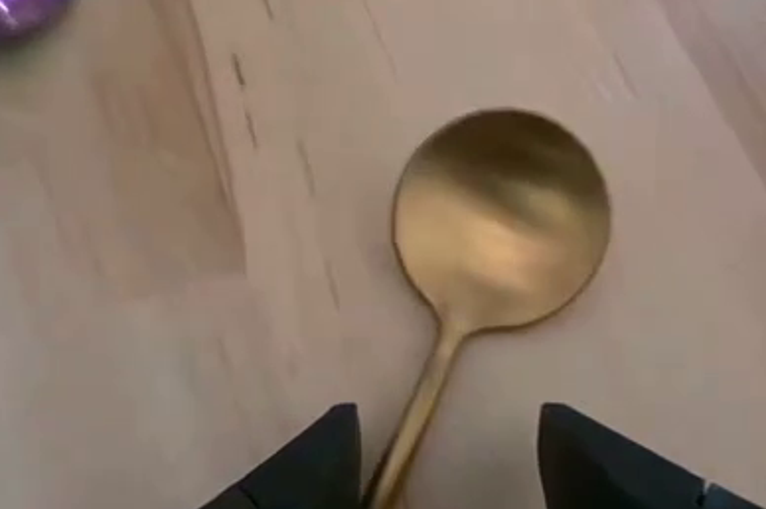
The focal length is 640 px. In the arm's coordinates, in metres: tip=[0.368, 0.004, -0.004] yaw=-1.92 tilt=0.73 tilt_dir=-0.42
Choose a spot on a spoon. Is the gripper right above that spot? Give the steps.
Spoon: at (502, 198)
Going straight down, the gripper lands at: (447, 444)
Gap right in the picture ≈ 0.012 m
Gap up in the picture ≈ 0.050 m
Picture right, in the arm's axes = (cos(yaw), sin(yaw)) = (cos(-1.92), sin(-1.92)) = (-0.342, -0.940)
Picture up, in the arm's axes = (-sin(yaw), cos(yaw)) = (0.940, -0.342)
Move = gap right × picture right + gap up × picture up = 0.012 × (-0.342, -0.940) + 0.050 × (0.940, -0.342) = (0.043, -0.028) m
New position = tip + move = (0.368, 0.004) + (0.043, -0.028) = (0.411, -0.024) m
Length of the move = √(0.043² + (-0.028)²) = 0.051 m
Lined up (within 0.02 m)? 0.051 ≥ 0.02, so no
